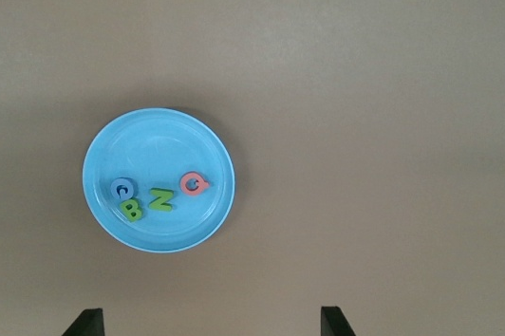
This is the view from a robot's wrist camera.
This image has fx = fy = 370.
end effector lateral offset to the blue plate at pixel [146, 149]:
Left by 11 centimeters.
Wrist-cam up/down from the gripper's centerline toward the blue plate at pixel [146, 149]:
Up.
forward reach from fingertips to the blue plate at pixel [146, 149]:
33 centimeters.
